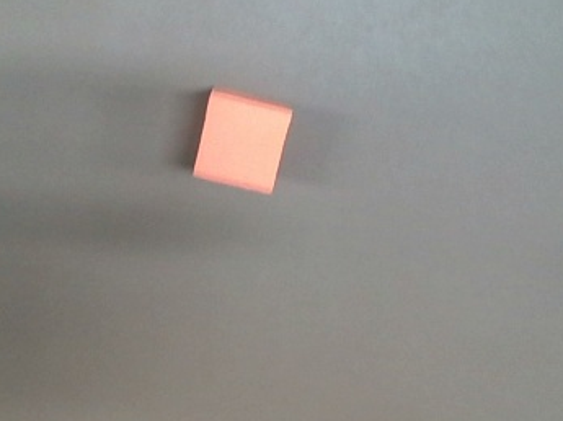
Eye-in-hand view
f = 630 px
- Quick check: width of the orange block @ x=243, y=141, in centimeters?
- Around 6.3 centimeters
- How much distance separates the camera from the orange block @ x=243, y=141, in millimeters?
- Around 468 millimeters
